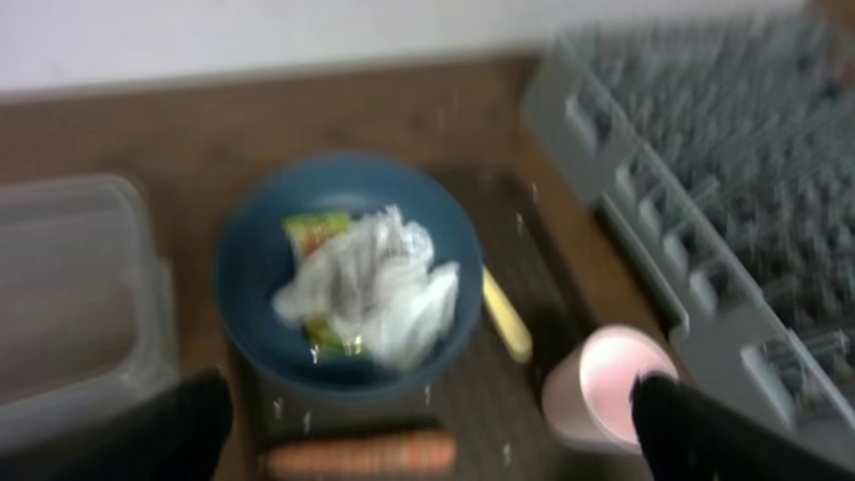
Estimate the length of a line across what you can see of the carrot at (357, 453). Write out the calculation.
True span ≈ 12.7 cm
Edges: (266, 455), (454, 451)
Apparent span = sqrt((454 - 266)^2 + (455 - 451)^2) = 188 px
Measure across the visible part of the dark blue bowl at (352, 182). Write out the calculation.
True span ≈ 19.6 cm
Edges: (217, 277), (481, 277)
Apparent span = 481 - 217 = 264 px
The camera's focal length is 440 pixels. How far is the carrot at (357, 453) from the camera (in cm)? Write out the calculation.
Depth = focal length * true span / apparent span = 440 * 12.7 / 188 = 29.7 cm
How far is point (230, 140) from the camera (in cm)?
42.0
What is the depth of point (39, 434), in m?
0.26
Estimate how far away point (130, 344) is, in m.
0.31
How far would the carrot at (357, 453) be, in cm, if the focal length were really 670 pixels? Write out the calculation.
Depth = focal length * true span / apparent span = 670 * 12.7 / 188 = 45.3 cm
